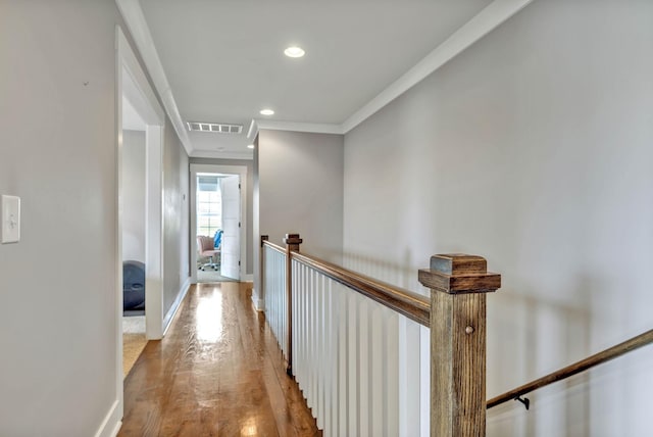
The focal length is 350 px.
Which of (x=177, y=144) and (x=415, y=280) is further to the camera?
(x=177, y=144)

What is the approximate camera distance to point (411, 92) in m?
3.09

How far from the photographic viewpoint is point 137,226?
4.68m

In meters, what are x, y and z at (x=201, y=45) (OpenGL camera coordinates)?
(-0.89, 1.23, -2.51)

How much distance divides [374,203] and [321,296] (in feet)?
7.14

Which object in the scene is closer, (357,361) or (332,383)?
(357,361)

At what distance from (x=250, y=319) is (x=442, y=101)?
9.99 ft

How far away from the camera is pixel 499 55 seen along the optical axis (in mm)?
2104

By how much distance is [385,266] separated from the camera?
3.53m

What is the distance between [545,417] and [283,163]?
3.64 meters

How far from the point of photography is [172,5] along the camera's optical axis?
2.06 metres

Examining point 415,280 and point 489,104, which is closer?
point 489,104

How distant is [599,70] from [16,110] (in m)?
2.17

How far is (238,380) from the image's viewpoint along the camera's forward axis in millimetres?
2529

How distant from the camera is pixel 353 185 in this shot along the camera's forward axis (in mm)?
4465

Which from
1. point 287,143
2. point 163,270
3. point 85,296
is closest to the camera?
point 85,296

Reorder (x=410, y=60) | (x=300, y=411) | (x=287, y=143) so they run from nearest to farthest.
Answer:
(x=300, y=411) < (x=410, y=60) < (x=287, y=143)

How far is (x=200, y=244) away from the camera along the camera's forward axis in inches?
355

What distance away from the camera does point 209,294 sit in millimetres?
5484

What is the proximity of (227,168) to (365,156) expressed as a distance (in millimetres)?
3407

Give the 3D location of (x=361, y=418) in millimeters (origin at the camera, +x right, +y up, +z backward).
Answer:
(129, -732, -1302)

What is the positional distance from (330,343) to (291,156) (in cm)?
325

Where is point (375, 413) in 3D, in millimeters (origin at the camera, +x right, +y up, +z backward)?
(168, -662, -1207)
